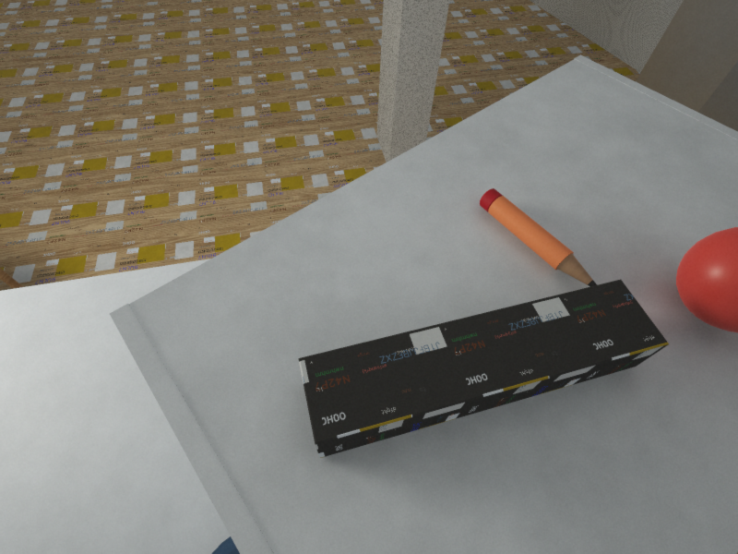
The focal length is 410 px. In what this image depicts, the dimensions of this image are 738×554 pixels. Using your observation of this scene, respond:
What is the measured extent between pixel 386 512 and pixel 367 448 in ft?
0.10

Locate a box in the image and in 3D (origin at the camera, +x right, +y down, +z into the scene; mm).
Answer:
(472,365), at (54, 46, 210)

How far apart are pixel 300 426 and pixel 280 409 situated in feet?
0.05

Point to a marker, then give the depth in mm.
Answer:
(534,235), 286 mm

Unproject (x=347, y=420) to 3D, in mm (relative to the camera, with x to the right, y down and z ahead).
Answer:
(-10, 68, 193)

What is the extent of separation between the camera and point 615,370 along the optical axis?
0.24 m

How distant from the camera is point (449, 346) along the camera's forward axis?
216 millimetres

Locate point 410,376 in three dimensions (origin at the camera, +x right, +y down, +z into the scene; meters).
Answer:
(0.021, 0.050, 0.206)

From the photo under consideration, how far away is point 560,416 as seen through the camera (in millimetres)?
230

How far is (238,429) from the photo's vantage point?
0.727 feet

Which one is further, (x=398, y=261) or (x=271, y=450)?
(x=398, y=261)

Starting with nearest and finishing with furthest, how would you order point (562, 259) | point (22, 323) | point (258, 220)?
1. point (562, 259)
2. point (22, 323)
3. point (258, 220)

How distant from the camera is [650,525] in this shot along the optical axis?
0.660 feet

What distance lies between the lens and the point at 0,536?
585 mm

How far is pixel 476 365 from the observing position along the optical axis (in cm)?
21.0

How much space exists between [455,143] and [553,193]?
0.312 ft

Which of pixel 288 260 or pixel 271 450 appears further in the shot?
pixel 288 260

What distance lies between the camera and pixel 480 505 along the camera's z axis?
20.4cm

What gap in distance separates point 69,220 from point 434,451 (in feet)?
7.81
